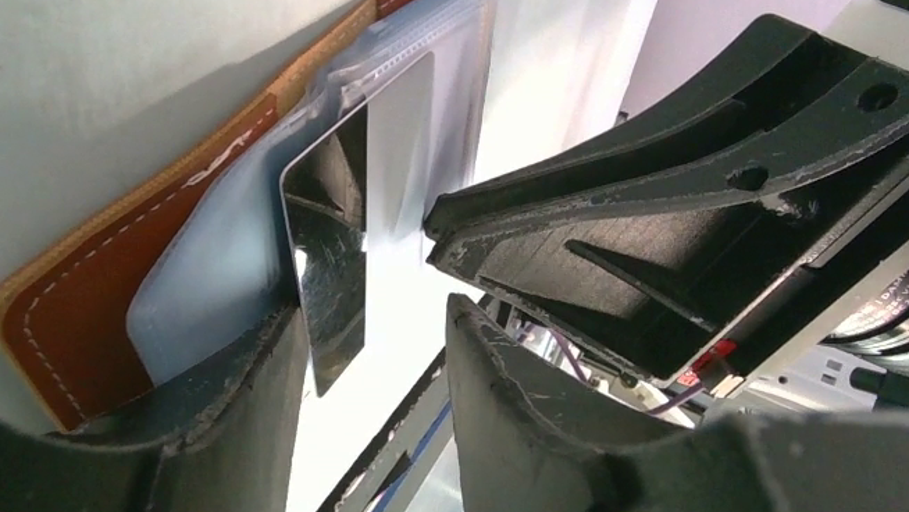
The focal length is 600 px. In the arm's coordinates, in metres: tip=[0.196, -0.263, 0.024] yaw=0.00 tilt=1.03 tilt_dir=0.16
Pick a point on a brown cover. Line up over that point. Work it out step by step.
Brown cover: pixel (53, 315)
Where the gripper would land: (341, 292)
Gap right in the image ≈ -0.060 m
Gap up in the image ≈ 0.049 m, ignoring height (the point only appears below the landing spot because of the viewpoint)
Image right, in the arm's axes = (cos(yaw), sin(yaw)) = (cos(0.00), sin(0.00)) = (1.000, 0.000)
Image up, in the arm's axes = (-sin(yaw), cos(yaw)) = (0.000, 1.000)
Move = gap right × image right + gap up × image up = -0.060 × (1.000, 0.000) + 0.049 × (0.000, 1.000) = (-0.060, 0.049) m
New position = tip + move = (0.196, -0.263) + (-0.060, 0.049) = (0.136, -0.214) m
Length of the move = √((-0.060)² + 0.049²) = 0.077 m
Lined up before the move (within 0.02 m)? 0.077 ≥ 0.02, so no
